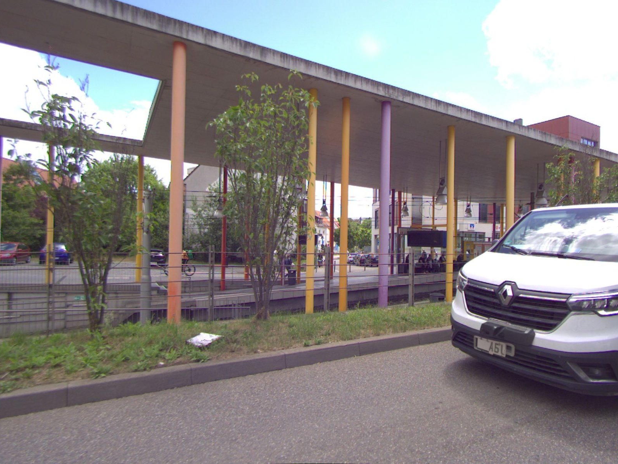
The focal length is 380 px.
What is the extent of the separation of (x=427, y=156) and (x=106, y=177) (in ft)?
51.7

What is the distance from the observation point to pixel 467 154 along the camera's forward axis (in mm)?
16996

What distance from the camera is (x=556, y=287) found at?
3687 mm

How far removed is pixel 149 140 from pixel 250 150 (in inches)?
548

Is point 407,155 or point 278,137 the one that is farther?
point 407,155

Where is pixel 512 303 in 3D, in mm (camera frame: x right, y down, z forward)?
(2337, 785, 4308)

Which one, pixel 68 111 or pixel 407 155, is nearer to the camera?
pixel 68 111

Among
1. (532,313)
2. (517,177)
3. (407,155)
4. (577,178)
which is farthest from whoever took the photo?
(517,177)

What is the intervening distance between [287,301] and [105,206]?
55.6ft

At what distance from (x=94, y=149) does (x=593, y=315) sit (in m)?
5.37

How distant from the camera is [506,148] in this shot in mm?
13772

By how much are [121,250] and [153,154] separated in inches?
675

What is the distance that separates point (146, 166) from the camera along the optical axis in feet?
157

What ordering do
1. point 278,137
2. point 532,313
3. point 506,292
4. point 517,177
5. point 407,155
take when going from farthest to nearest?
point 517,177
point 407,155
point 278,137
point 506,292
point 532,313

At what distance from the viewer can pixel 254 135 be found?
5.45m

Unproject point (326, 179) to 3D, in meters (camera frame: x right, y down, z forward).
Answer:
(1.22, -3.38, 25.50)

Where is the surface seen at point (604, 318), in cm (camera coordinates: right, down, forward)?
(267, 75, 336)

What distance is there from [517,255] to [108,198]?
5.35 metres

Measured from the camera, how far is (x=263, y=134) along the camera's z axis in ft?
16.6

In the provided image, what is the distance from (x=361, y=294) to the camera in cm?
2342

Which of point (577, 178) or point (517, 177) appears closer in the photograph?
point (577, 178)

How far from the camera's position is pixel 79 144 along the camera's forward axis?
4.24 m

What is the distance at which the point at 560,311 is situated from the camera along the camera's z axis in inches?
145
